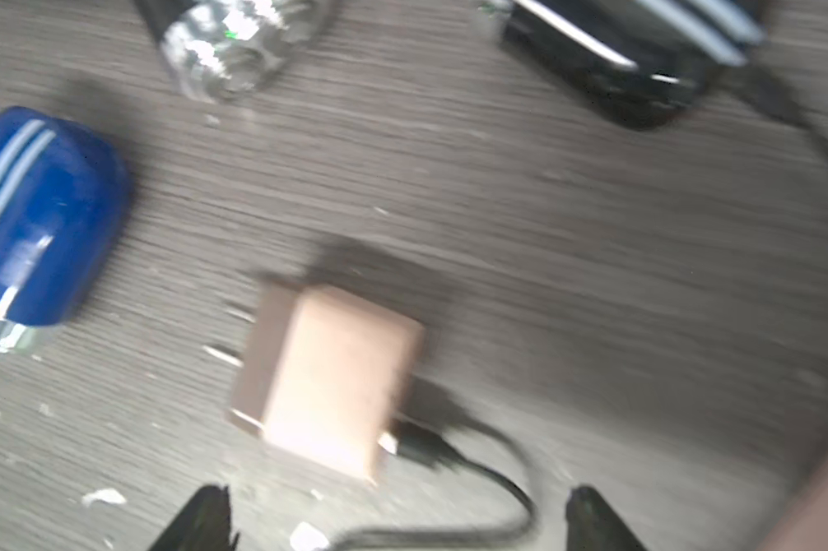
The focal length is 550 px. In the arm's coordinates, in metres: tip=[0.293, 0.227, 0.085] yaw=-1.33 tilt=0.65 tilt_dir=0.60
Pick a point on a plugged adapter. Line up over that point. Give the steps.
Plugged adapter: pixel (329, 354)
Spot straight below the gripper: (479, 414)
Gap right in the image ≈ -0.034 m
Gap up in the image ≈ 0.019 m
Image right, in the arm's axes = (cos(yaw), sin(yaw)) = (cos(-1.33), sin(-1.33)) = (0.238, -0.971)
Image up, in the arm's axes = (-sin(yaw), cos(yaw)) = (0.971, 0.238)
Move = gap right × image right + gap up × image up = -0.034 × (0.238, -0.971) + 0.019 × (0.971, 0.238) = (0.010, 0.038) m
New position = tip + move = (0.293, 0.227) + (0.010, 0.038) = (0.303, 0.265) m
Length of the move = √(0.010² + 0.038²) = 0.039 m
Lined up to begin with (within 0.02 m)? 0.039 ≥ 0.02, so no
